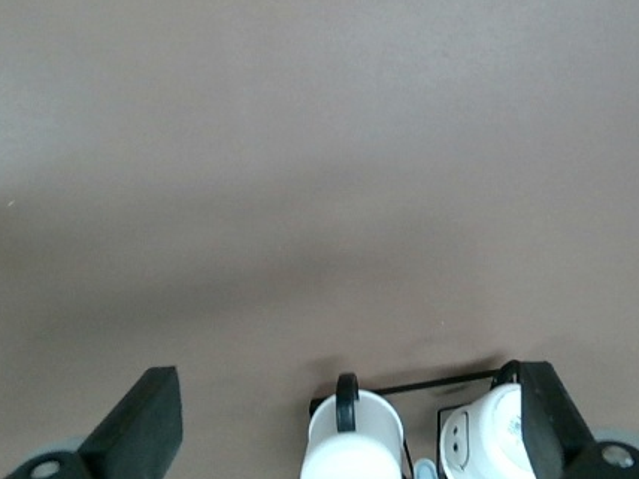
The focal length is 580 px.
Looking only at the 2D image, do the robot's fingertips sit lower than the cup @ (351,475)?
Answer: No
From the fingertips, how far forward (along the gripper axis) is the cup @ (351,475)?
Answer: About 30.3 cm
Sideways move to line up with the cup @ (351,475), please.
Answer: 2.0 cm left
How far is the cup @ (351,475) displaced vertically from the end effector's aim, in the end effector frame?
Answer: 24.5 cm down
